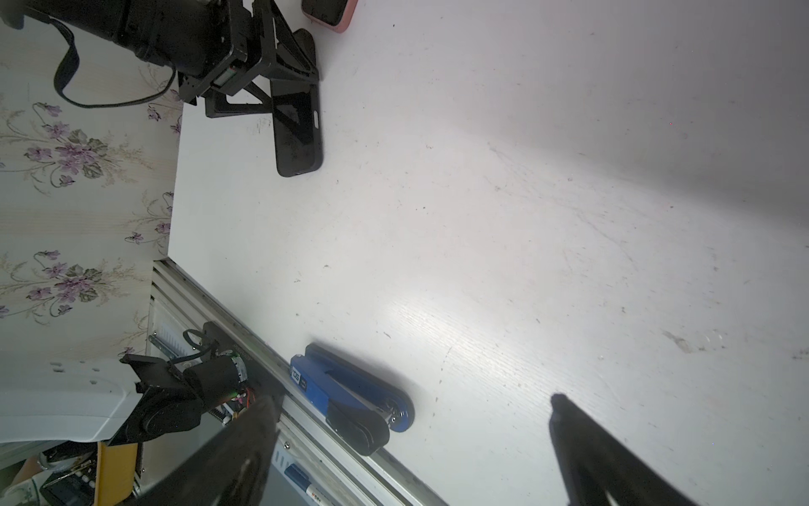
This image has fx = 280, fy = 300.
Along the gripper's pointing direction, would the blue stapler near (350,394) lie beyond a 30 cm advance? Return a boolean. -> False
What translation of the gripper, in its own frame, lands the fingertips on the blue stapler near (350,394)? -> 6.1 cm to the left, then 16.9 cm down, then 14.0 cm forward.
